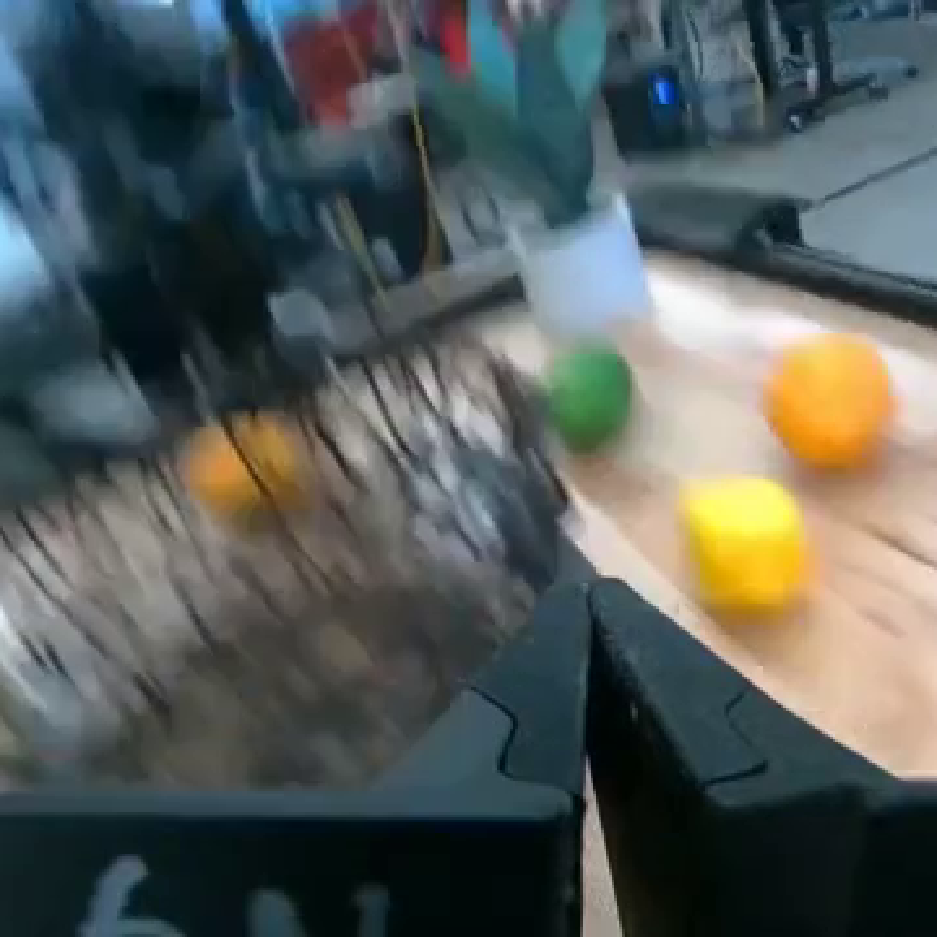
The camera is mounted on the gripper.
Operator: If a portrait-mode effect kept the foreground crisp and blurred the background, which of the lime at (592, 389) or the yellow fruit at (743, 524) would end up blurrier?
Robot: The lime
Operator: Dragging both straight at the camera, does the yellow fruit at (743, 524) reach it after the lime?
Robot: No
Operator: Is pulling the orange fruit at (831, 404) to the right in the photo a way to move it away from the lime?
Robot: Yes
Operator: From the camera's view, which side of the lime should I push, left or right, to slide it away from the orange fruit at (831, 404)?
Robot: Right
